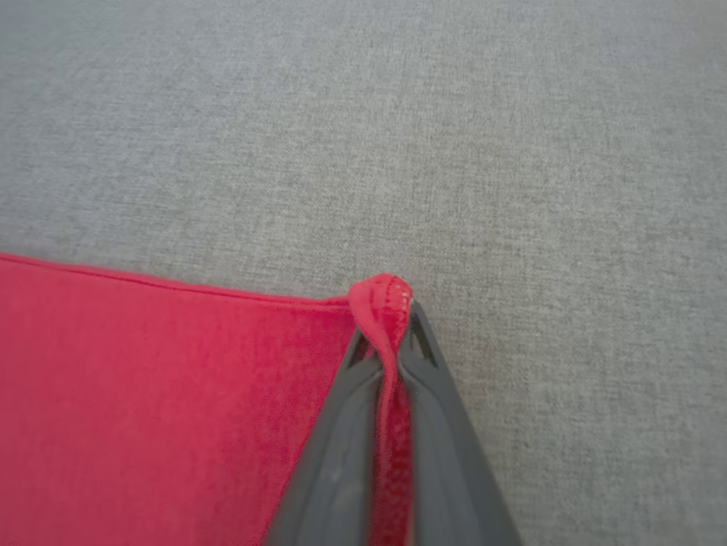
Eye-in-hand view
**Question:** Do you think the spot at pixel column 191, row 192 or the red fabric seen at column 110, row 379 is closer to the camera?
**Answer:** the red fabric seen at column 110, row 379

